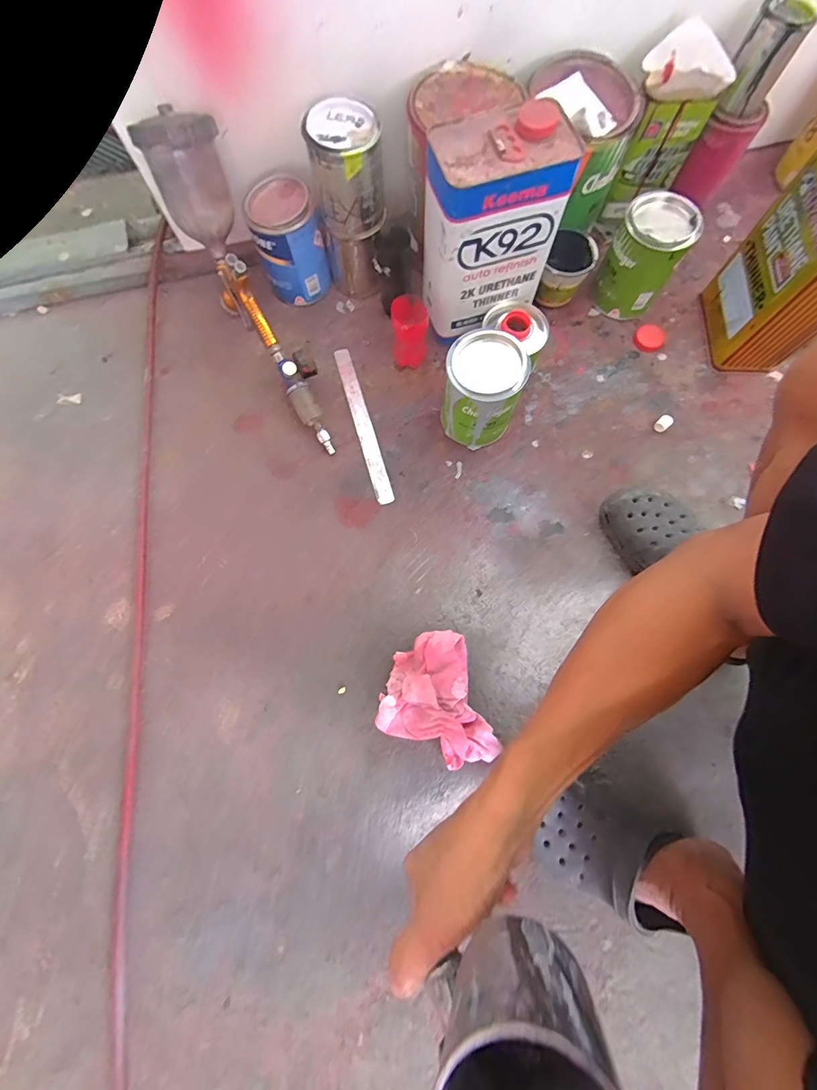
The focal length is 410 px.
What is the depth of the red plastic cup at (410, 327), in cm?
64.8
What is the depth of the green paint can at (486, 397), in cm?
59.7
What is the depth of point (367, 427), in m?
0.661
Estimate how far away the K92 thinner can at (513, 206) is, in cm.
56.4
